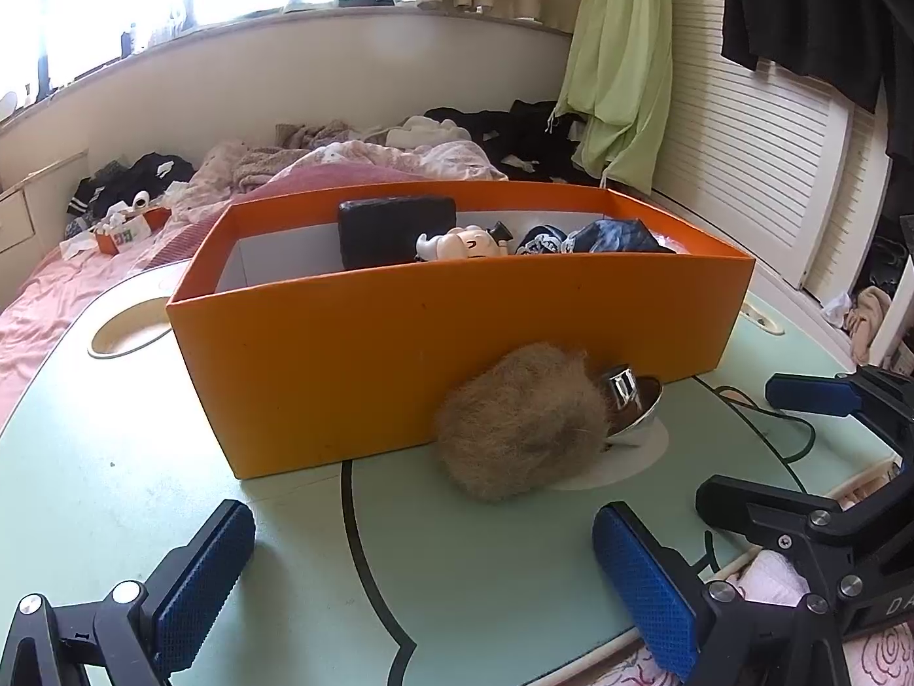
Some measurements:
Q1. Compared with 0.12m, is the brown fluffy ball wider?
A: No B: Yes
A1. A

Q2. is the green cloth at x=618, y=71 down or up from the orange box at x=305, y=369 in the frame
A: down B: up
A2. B

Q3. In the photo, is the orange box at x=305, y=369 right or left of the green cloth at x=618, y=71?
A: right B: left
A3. B

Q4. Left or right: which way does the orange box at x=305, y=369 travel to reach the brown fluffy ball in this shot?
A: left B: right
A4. B

